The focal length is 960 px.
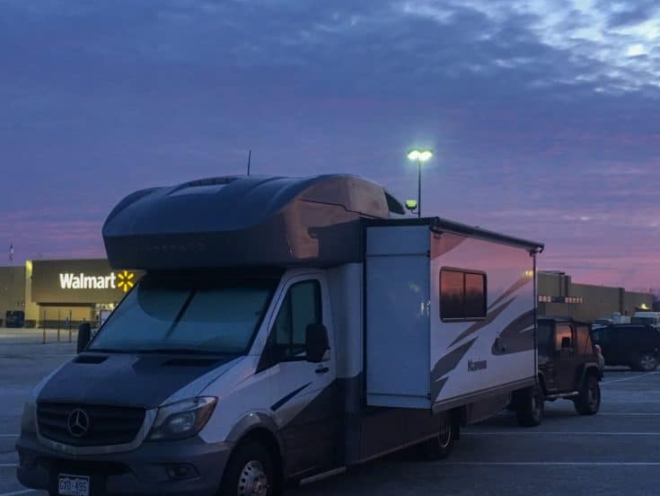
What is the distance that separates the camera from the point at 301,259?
353 inches

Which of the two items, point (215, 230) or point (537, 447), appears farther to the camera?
point (537, 447)

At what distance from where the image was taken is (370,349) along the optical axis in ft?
32.6

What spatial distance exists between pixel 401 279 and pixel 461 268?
1229 millimetres

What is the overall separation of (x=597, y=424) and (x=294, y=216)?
9.32 metres

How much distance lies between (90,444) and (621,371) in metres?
28.3

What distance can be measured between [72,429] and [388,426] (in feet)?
12.2

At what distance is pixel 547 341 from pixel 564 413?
227 cm

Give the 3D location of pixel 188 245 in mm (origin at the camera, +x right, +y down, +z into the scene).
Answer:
(-1300, -19, 8849)

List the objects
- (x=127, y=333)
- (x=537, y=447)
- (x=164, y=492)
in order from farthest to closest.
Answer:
(x=537, y=447), (x=127, y=333), (x=164, y=492)

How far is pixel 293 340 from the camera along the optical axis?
898 centimetres

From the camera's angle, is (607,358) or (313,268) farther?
(607,358)

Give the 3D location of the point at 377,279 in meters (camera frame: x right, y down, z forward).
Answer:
(0.50, 0.33, 10.02)

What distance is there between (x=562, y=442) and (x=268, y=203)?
7.17 meters

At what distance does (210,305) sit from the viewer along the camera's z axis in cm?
892

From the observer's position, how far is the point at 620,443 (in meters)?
13.7

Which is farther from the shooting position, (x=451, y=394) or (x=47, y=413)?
(x=451, y=394)

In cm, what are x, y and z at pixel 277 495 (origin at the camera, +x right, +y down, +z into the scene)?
(-49, 228, 880)

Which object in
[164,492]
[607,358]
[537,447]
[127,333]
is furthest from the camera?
[607,358]

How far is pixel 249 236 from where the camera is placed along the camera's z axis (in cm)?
862

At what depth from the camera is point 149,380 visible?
789cm

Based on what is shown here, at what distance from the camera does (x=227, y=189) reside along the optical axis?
9.10 metres

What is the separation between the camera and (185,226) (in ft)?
29.2
